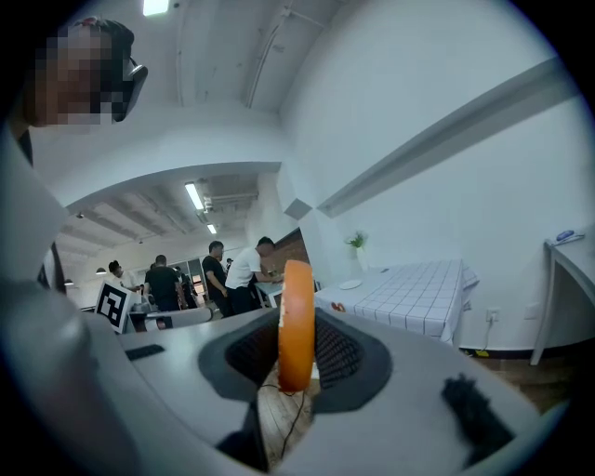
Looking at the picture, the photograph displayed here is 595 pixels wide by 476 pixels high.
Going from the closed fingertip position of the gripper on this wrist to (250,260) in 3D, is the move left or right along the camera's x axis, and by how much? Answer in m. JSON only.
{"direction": "left", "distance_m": 0.565}

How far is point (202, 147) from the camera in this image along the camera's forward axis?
1.213m

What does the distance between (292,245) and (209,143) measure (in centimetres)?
203.8

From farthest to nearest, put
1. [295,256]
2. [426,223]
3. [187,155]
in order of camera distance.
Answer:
[295,256]
[187,155]
[426,223]

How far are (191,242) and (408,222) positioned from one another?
737.9cm

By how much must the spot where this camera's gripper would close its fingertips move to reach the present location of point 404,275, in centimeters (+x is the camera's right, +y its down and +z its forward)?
(64.5, 18.4, 59.4)

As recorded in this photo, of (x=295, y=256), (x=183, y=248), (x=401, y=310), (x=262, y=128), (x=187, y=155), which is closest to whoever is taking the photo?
(x=401, y=310)

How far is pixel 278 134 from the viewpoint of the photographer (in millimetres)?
1683

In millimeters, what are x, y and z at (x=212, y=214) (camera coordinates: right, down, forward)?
(-2753, -702, 4054)

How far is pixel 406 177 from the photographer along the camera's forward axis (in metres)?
0.755

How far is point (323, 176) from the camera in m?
1.251

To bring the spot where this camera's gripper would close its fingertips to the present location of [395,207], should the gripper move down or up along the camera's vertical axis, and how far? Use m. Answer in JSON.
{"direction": "up", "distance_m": 0.258}

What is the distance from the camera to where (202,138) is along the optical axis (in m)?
1.230

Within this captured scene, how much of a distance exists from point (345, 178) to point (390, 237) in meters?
0.580

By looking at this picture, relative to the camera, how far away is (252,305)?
1.579 metres

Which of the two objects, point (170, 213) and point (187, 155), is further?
point (170, 213)

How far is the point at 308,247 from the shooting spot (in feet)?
5.566

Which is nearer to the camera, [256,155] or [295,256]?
[256,155]

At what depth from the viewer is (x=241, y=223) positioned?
6.056 metres

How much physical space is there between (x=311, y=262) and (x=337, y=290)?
81.0 centimetres

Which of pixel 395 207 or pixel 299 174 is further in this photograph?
pixel 299 174

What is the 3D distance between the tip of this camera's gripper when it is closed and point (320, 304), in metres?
0.873

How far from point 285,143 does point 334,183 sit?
42.04 inches

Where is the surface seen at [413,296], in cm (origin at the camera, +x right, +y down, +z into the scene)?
(48.8, 25.5, 46.7)

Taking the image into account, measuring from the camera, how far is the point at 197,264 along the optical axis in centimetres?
558.9

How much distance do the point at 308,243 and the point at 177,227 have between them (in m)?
5.920

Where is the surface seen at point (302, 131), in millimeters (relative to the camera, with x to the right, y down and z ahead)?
(51, -1200, 1383)
